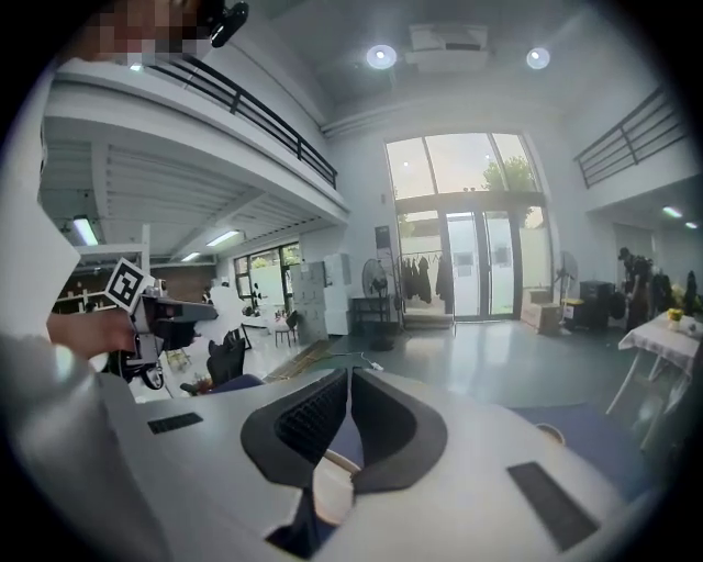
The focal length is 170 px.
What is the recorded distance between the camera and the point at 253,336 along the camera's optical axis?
4.236 m

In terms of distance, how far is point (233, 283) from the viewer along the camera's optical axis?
17.599ft

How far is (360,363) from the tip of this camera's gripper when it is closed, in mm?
2349

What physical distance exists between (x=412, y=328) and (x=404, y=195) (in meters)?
2.908

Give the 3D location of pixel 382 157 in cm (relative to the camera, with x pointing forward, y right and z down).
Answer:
(321.4, 71.9, -290.9)

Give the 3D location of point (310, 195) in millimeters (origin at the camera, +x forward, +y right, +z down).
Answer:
(2352, -635, -1376)

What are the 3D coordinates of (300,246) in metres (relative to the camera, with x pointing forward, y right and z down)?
(4.103, -1.308, -0.982)

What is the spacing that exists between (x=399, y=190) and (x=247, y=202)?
3.036 meters

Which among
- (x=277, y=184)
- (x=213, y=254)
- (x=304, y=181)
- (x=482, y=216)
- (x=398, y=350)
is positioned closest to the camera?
(x=277, y=184)

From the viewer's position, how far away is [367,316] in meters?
3.508

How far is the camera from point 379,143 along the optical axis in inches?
125.52

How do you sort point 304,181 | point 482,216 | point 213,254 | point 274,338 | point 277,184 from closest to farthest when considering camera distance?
point 277,184
point 304,181
point 482,216
point 274,338
point 213,254

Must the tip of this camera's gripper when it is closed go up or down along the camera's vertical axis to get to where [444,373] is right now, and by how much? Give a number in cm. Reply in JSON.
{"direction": "down", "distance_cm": 105.8}

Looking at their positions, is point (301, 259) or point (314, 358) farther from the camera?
point (301, 259)

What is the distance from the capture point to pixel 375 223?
134.05 inches

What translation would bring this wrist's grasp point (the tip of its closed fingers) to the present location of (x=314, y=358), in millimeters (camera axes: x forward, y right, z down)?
(2509, -607, 1187)

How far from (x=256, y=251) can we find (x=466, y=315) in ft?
20.203

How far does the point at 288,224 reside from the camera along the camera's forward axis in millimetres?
3878

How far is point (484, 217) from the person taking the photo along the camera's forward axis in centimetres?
284.9

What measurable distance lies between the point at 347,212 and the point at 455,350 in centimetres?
342.5

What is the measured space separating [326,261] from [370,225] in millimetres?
1234

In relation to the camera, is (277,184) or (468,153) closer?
(277,184)

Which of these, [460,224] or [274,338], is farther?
[274,338]

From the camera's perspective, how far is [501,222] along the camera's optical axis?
2725 millimetres

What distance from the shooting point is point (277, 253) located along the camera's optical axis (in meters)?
4.665

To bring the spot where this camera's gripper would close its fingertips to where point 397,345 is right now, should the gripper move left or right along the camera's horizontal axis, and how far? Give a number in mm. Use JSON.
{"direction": "right", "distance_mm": 790}

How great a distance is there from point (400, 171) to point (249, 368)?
5095mm
